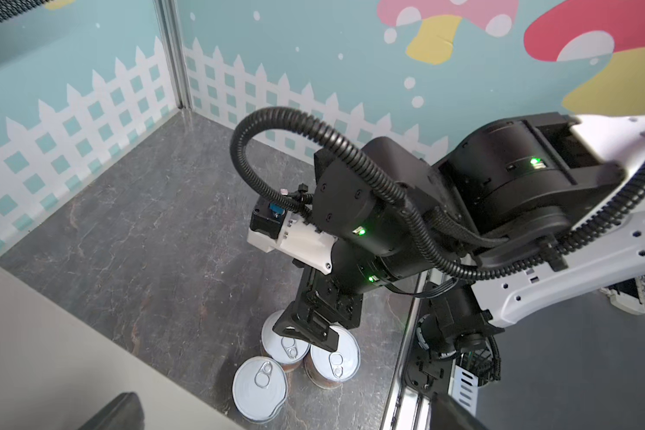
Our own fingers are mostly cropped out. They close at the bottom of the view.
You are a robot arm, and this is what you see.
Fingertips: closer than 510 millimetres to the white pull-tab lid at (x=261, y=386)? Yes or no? yes
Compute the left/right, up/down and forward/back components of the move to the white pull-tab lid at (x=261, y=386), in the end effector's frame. 26 millimetres to the left, 249 millimetres down, 213 millimetres forward
